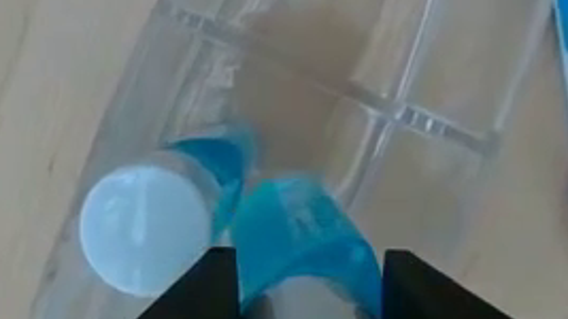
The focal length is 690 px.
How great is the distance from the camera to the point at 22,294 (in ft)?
0.69

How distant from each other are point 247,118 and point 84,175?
0.05 m

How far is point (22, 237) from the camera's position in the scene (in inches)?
8.20

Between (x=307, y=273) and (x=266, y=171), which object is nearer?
(x=307, y=273)

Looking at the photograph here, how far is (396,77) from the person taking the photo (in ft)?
0.68

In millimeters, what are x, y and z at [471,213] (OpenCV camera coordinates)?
(57, 17, 214)

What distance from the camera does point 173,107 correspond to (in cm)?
20.4

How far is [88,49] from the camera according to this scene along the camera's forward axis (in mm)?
201

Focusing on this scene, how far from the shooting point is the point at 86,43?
0.657 feet

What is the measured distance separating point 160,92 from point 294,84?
40mm

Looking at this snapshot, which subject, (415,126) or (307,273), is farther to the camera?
(415,126)

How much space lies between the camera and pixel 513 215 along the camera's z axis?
21.5 centimetres

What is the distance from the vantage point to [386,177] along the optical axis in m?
0.21

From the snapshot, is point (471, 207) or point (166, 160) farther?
point (471, 207)

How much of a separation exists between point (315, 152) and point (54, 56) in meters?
0.08

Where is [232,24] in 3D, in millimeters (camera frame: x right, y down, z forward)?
(-15, -40, 202)

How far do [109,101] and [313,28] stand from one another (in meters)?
0.06
